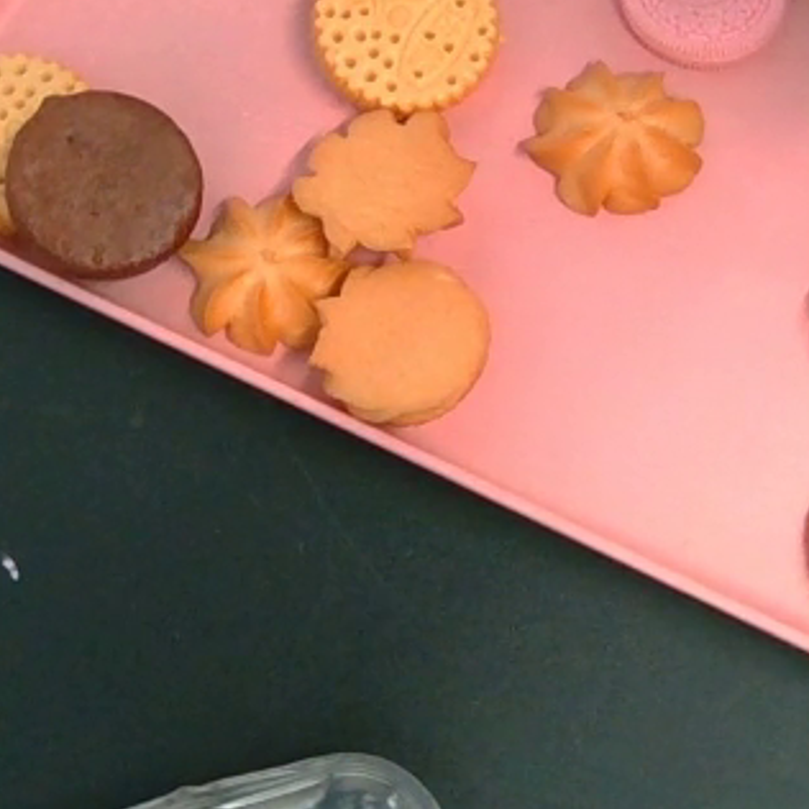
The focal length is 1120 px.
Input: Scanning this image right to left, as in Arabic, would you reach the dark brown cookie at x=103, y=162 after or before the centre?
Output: after
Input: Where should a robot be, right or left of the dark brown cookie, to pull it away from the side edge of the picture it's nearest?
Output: right
